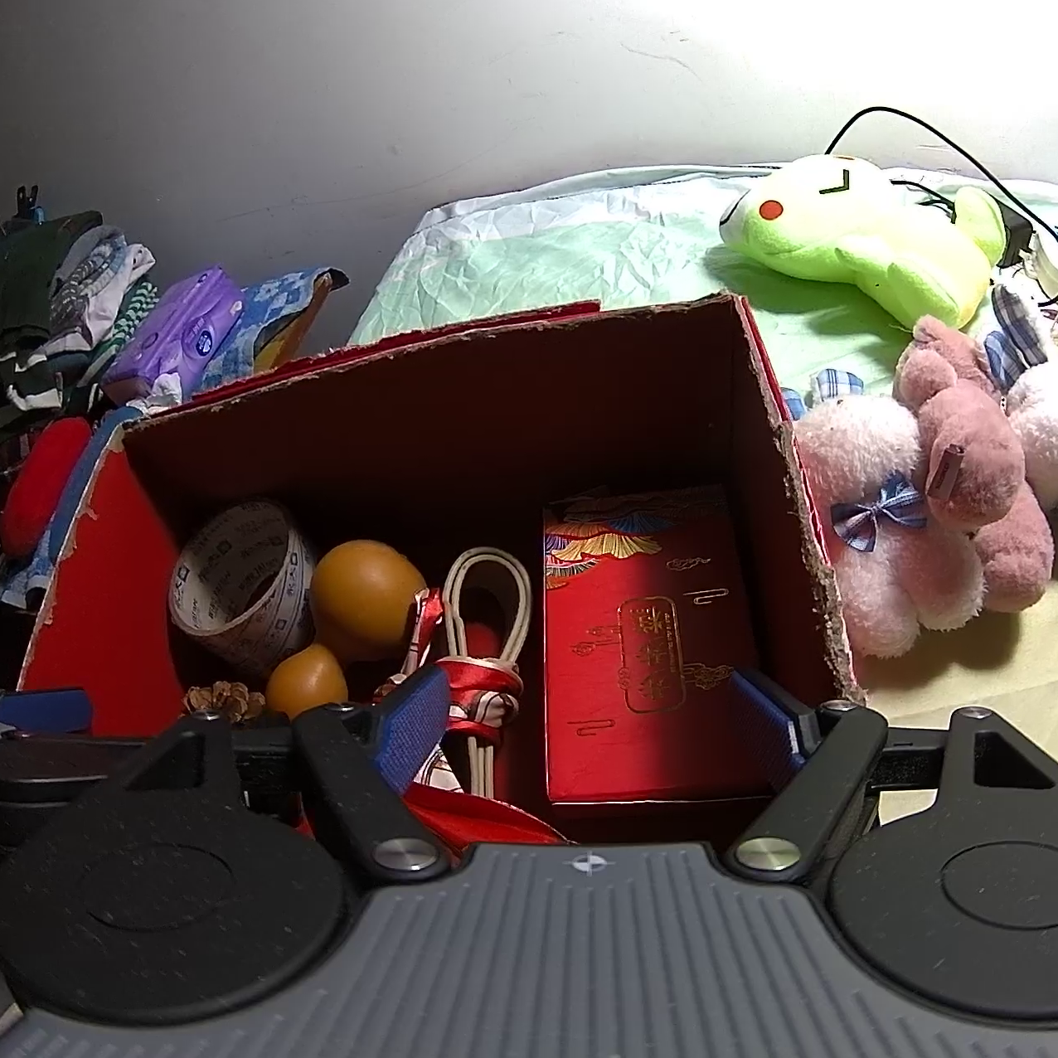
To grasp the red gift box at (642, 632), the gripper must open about 0.078 m.
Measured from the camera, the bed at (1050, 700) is 0.218 m away.
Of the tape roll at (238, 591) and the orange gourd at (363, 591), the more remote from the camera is the tape roll.
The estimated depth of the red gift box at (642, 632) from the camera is 0.229 m.
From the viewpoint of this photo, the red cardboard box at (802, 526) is 0.149 m away.
